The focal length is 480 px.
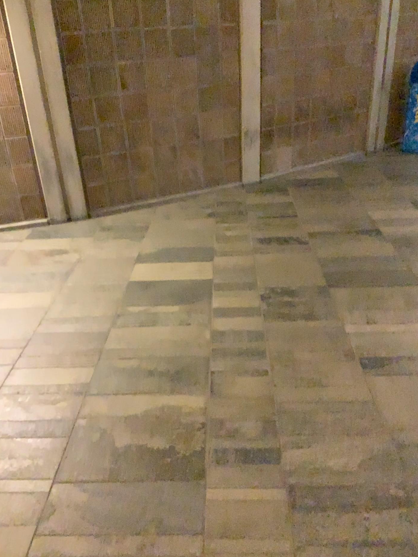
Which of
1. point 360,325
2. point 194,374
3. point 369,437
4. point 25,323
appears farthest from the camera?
point 25,323

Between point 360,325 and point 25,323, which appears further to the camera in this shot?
point 25,323

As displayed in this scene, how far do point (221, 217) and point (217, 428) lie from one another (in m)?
2.59

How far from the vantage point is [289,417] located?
2.15 m

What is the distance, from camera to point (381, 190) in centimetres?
483

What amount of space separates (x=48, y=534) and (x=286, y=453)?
37.1 inches

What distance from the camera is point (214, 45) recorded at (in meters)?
4.48

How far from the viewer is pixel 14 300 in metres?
3.21

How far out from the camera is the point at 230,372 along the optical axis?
2453 millimetres

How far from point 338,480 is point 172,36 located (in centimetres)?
390

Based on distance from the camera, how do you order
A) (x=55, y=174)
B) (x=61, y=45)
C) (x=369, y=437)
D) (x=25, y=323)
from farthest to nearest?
(x=55, y=174), (x=61, y=45), (x=25, y=323), (x=369, y=437)

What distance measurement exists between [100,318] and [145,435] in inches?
41.0

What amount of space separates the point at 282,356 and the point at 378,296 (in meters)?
0.88

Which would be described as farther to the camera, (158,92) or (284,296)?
(158,92)

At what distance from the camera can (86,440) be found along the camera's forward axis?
2091 millimetres

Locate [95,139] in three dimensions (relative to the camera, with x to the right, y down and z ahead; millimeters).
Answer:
(-1029, -1267, 4333)

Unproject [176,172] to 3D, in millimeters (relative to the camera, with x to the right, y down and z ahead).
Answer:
(-328, -1074, 4851)

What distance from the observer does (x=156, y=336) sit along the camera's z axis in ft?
9.07

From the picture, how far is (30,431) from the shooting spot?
2.16 m

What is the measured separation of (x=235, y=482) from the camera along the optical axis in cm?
186

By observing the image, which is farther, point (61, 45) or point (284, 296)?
point (61, 45)

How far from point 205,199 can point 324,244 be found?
154 cm

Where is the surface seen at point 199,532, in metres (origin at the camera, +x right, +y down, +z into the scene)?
(-0.03, 0.88, 1.69)
